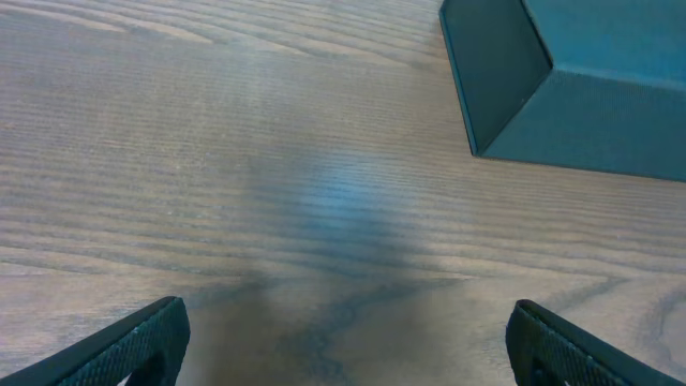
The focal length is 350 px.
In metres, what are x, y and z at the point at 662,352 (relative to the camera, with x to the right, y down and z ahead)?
(0.190, 0.095, 0.207)

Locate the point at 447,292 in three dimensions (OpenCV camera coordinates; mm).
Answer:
(58, 57, 200)

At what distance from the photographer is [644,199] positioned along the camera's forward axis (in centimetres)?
26.9

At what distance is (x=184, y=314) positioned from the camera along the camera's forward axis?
95 mm

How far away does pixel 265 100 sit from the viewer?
0.246 metres

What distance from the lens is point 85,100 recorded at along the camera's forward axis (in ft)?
0.714

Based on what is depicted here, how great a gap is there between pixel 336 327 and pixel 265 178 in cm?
9.7

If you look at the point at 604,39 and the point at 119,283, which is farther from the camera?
the point at 604,39

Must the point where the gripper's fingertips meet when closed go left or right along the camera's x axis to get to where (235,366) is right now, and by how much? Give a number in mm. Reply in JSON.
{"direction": "left", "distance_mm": 51}

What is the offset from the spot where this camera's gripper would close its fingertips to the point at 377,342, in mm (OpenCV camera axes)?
(17, 43, 84)

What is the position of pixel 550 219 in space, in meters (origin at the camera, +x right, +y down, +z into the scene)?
(0.143, 0.018, 0.241)

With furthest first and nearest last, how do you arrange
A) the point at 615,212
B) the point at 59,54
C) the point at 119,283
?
the point at 615,212, the point at 59,54, the point at 119,283

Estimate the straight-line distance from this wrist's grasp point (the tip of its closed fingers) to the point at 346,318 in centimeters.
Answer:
9.3

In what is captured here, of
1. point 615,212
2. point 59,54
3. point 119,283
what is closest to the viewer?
point 119,283

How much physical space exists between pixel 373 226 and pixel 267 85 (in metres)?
0.130

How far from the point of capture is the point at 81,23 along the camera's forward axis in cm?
24.9

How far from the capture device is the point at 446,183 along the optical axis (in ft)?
0.783

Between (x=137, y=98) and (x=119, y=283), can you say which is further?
(x=137, y=98)

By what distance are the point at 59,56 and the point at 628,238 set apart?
414 millimetres

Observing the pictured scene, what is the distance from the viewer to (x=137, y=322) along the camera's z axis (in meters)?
0.076

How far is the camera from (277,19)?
0.293m

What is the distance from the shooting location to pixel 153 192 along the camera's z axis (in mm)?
196

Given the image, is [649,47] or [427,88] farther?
[427,88]

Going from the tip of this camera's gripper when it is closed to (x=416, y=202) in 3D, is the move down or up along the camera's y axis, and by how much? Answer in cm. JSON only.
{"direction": "up", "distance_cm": 2.8}

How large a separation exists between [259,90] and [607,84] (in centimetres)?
21.6

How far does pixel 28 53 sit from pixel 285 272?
22.6 centimetres

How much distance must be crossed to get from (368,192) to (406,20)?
19.9 cm
